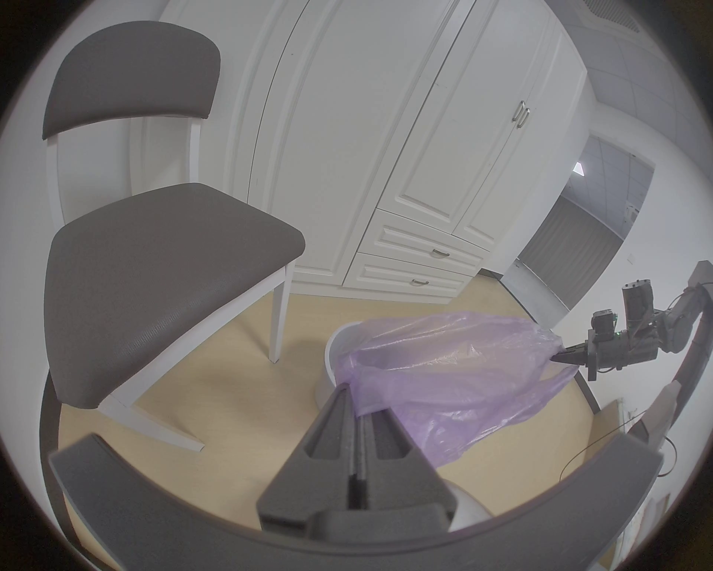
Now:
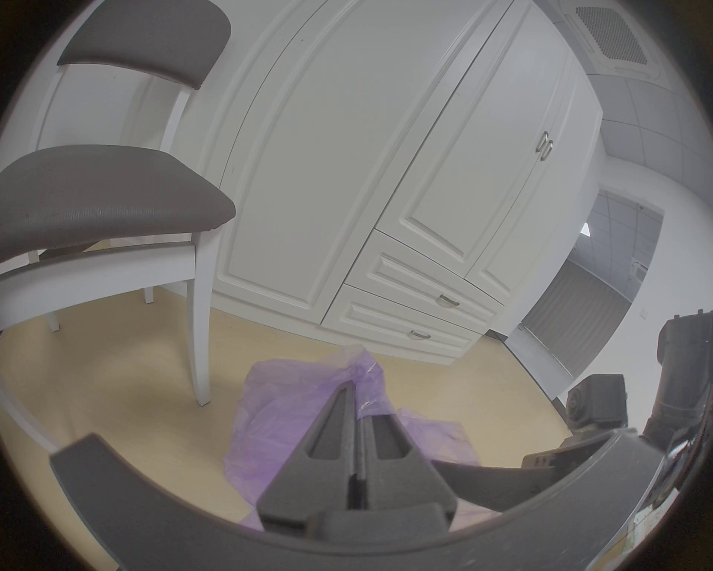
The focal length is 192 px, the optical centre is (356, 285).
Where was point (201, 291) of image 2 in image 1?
[287, 286]
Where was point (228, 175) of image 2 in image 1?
[253, 186]
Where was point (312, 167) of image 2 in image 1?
[322, 169]
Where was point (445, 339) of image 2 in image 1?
[441, 283]
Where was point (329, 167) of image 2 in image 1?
[336, 167]
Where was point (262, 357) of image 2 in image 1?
[304, 318]
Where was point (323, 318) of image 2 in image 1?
[343, 280]
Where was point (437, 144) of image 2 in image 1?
[421, 133]
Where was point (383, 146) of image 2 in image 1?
[376, 143]
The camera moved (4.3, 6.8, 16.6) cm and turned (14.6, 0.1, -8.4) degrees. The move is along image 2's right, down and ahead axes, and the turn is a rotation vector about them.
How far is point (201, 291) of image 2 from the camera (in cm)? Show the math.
In image 1: (287, 286)
Lens distortion: too large to triangulate
Estimated depth: about 19.4 cm
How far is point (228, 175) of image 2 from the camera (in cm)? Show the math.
In image 1: (253, 186)
Lens distortion: too large to triangulate
Estimated depth: about 36.1 cm
